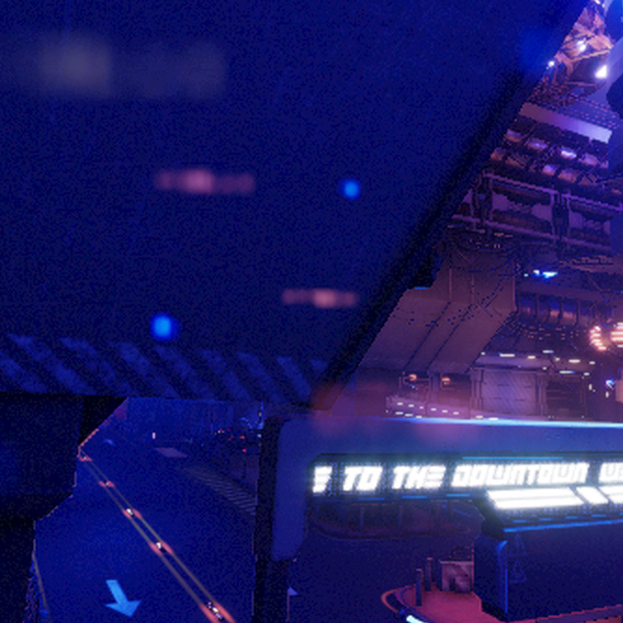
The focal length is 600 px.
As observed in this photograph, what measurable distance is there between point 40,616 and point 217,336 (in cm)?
1320

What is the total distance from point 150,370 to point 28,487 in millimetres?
1525

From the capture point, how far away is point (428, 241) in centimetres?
562

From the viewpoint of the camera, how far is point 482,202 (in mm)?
27381

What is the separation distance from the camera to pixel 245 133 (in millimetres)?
4306

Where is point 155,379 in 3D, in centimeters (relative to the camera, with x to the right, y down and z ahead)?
(-155, 64, 587)

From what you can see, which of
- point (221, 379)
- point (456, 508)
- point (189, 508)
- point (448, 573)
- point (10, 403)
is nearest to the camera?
point (10, 403)

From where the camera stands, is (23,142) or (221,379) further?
(221,379)

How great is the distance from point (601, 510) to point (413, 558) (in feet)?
71.3

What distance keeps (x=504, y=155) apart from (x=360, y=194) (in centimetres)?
2455

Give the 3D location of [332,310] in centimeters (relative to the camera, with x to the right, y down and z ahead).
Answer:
(19, -4, 598)

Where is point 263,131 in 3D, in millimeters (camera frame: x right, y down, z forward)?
(-367, -1365, 4345)

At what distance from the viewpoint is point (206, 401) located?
5474 cm

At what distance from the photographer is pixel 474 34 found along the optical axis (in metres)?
4.34

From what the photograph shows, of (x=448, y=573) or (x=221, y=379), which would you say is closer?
(x=221, y=379)

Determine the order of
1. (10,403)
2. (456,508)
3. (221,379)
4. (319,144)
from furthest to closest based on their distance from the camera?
(456,508) → (221,379) → (10,403) → (319,144)

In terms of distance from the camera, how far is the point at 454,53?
4398mm

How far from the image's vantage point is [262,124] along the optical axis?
4.30m

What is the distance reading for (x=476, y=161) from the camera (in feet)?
16.8

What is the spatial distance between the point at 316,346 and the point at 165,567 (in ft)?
63.5

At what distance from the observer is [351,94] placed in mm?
4361

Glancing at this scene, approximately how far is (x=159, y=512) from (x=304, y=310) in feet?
88.1

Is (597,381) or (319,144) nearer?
(319,144)
